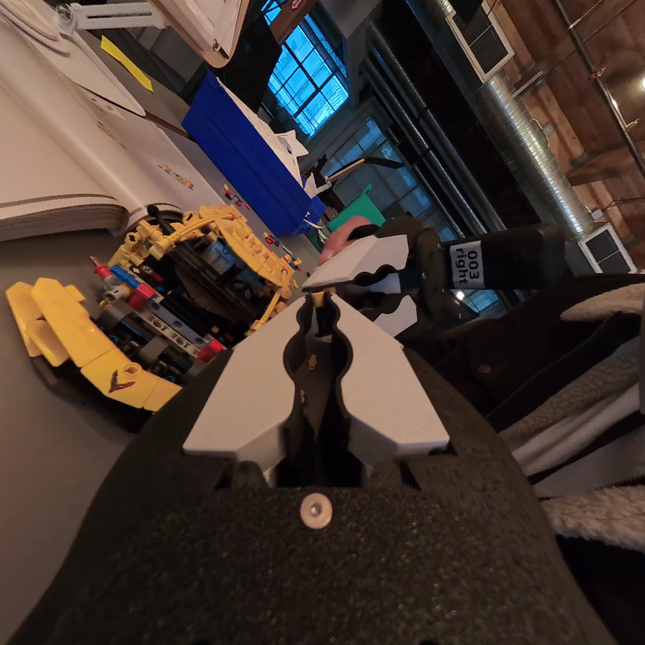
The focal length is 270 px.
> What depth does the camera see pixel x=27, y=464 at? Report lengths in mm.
100
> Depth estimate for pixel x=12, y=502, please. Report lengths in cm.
9.2
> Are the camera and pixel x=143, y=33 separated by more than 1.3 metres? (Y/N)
Y
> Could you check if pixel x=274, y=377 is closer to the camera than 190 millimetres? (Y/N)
Y
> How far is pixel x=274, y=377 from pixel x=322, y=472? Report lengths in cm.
16.0
